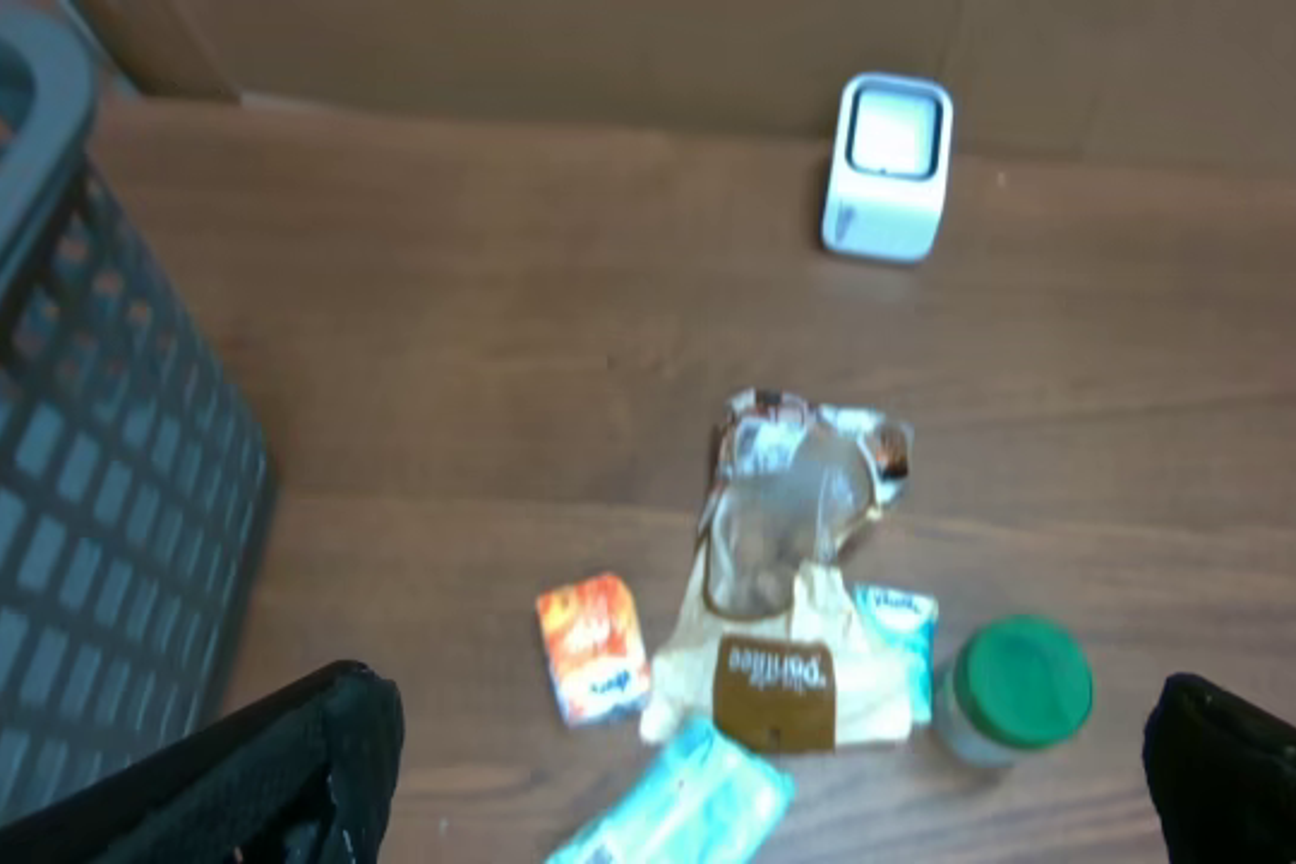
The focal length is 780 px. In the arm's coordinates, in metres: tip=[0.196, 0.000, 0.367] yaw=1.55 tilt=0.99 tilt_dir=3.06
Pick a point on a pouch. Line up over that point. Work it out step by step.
Pouch: pixel (778, 692)
Spot straight below the gripper: (696, 848)
Offset right in the picture ~ 0.039 m
Offset up in the picture ~ 0.075 m
Picture right, in the arm's axes = (cos(yaw), sin(yaw)) = (cos(1.55), sin(1.55)) = (0.021, 1.000)
Picture up, in the arm's axes = (-sin(yaw), cos(yaw)) = (-1.000, 0.021)
Move = offset right * picture right + offset up * picture up = 0.039 * (0.021, 1.000) + 0.075 * (-1.000, 0.021) = (-0.074, 0.041) m
Goal = tip + move = (0.196, 0.000) + (-0.074, 0.041) = (0.122, 0.041) m
Length of the move = sqrt((-0.074)**2 + 0.041**2) = 0.085 m
Lined up already (within 0.02 m)? 0.085 >= 0.02, so no
